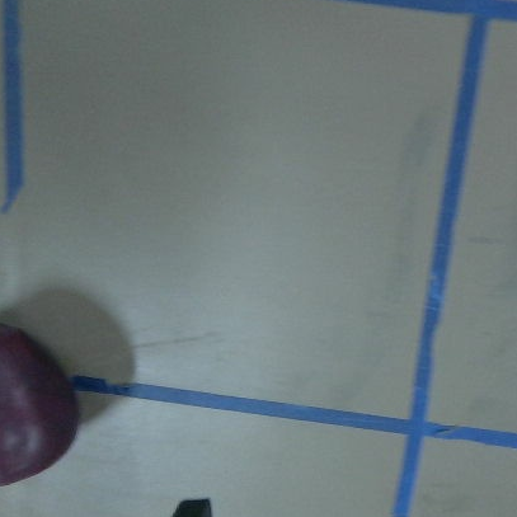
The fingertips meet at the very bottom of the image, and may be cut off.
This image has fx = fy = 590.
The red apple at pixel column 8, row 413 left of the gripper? yes
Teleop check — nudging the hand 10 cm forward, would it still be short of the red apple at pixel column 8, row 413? yes
